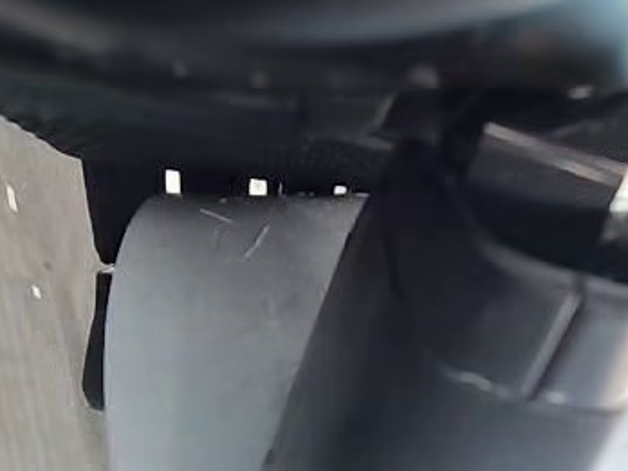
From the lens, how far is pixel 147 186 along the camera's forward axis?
0.377 ft

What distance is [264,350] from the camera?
8.6cm

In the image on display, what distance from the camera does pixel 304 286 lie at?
91 mm

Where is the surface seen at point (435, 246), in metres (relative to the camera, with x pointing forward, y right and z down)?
(0.055, 0.012, 0.001)

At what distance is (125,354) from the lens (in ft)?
0.291

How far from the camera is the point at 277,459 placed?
0.073 meters

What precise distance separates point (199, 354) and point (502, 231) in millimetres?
52

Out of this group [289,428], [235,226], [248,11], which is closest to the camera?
[248,11]

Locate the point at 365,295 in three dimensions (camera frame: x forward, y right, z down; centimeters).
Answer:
(6.1, 0.6, 0.7)

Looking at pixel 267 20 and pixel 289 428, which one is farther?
pixel 289 428

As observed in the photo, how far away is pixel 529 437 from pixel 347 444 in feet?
0.065

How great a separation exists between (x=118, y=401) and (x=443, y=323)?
5.9 centimetres

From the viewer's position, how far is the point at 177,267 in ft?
0.307

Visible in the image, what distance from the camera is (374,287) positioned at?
0.060m

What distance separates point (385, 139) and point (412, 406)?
29 millimetres

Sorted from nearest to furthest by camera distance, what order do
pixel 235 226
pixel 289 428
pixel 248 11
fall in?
pixel 248 11 < pixel 289 428 < pixel 235 226

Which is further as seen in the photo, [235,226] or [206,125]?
[235,226]

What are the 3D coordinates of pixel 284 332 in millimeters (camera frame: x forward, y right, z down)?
(87, -5, 16)

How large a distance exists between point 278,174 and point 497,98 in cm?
5.4

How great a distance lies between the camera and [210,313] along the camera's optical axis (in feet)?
0.293

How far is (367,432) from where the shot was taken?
5.9 centimetres

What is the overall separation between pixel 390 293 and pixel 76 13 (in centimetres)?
3.8

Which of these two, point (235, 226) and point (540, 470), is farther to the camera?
point (235, 226)
